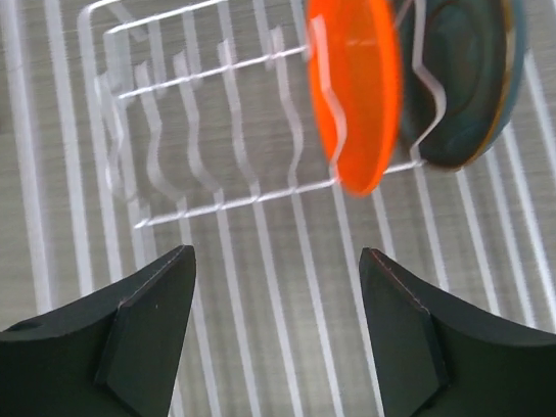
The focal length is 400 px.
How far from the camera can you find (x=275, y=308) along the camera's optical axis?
32.1cm

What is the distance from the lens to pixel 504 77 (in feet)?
0.642

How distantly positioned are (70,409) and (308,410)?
279 mm

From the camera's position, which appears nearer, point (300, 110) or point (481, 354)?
point (481, 354)

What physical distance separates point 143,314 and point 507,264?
0.934ft

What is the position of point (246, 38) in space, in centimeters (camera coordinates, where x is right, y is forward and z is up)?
(-2.7, 34.8, 14.8)

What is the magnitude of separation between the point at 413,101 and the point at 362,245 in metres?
0.114

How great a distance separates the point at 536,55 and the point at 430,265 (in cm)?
18.3

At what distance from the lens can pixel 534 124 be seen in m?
0.301

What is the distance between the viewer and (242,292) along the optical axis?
1.071 feet

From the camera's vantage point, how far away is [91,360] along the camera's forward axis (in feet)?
0.236

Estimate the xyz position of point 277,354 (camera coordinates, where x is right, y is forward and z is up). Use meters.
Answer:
(0.000, 0.317, -0.116)

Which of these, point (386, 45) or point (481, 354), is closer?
point (481, 354)

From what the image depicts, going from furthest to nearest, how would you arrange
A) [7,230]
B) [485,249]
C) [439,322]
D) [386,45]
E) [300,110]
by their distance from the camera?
[7,230]
[300,110]
[485,249]
[386,45]
[439,322]

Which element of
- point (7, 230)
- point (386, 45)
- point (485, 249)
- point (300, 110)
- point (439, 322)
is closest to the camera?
point (439, 322)

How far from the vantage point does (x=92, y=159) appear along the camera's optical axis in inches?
14.20

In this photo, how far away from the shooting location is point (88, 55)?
371 mm

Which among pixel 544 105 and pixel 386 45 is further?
pixel 544 105

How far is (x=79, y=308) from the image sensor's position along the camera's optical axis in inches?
3.45

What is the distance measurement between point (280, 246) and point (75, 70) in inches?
9.99

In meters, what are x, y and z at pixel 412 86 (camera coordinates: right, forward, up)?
(0.089, 0.264, 0.081)

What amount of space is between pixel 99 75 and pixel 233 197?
0.173 metres

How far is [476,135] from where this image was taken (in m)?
0.223
